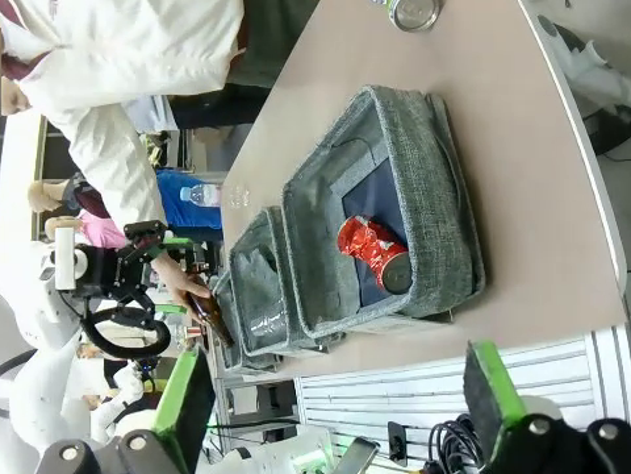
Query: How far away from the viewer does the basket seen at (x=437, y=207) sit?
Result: 0.412 m
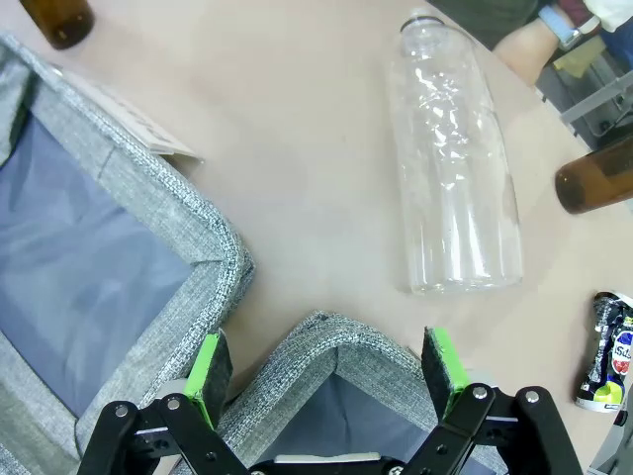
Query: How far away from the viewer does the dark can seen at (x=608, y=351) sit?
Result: 0.261 m
